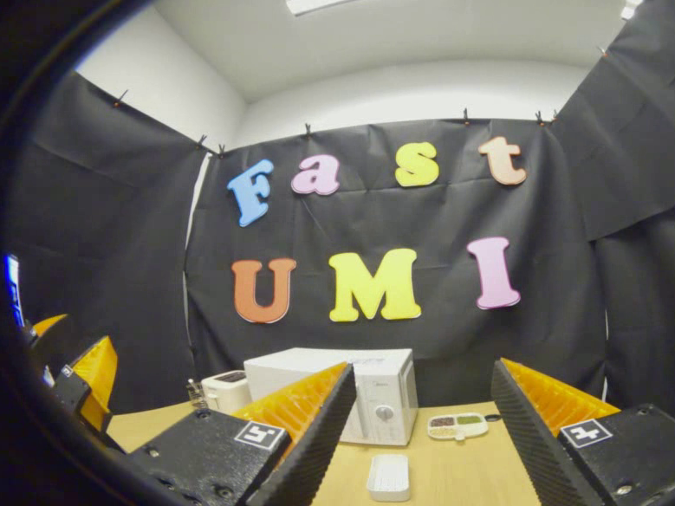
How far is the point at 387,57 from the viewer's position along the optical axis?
183.9 centimetres

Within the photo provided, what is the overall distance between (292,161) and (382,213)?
0.580 metres

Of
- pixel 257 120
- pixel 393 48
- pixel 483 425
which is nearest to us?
pixel 483 425

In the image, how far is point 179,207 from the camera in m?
1.274

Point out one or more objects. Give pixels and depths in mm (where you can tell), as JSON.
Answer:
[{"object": "wooden table", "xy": [454, 491]}, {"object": "small white oblong dish", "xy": [388, 476]}, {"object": "white microwave", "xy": [381, 398], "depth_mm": 546}]

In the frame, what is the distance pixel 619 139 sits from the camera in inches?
19.41

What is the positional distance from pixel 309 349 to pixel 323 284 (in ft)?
1.108

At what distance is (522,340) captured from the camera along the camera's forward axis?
2.690ft

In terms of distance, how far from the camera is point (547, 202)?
90.2cm

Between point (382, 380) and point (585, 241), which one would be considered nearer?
point (382, 380)

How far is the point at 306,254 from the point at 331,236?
13.8cm

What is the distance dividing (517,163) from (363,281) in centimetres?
90.8

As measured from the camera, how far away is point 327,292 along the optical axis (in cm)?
111.6

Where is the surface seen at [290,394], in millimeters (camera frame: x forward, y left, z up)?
(114, 26, -73)

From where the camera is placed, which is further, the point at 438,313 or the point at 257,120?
the point at 257,120

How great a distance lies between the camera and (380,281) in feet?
3.512

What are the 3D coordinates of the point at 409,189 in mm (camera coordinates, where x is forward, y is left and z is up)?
(1135, -298, 311)

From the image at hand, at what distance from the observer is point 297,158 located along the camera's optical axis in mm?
1339
